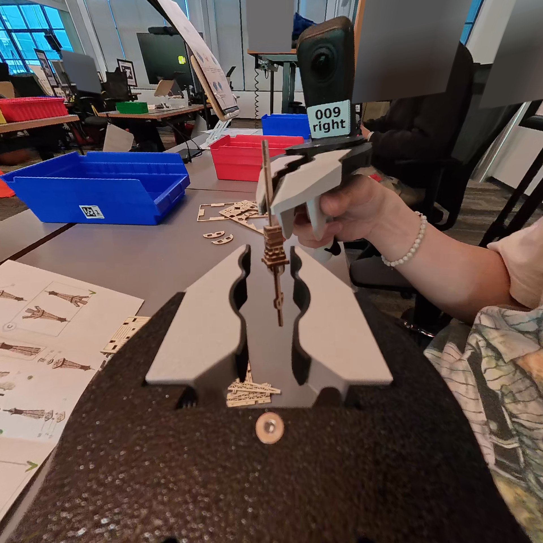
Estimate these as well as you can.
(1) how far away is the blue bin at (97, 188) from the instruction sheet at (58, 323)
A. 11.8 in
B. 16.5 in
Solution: A. 11.8 in
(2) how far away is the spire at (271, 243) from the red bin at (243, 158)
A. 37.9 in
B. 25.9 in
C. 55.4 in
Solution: B. 25.9 in
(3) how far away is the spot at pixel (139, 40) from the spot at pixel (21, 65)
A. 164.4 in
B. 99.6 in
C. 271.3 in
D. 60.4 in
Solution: B. 99.6 in
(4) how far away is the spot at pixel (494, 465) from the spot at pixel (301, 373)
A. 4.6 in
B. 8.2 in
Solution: B. 8.2 in
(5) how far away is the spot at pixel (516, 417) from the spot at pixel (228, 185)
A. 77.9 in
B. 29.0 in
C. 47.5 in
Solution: B. 29.0 in
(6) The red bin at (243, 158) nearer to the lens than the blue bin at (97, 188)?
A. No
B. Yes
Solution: A. No
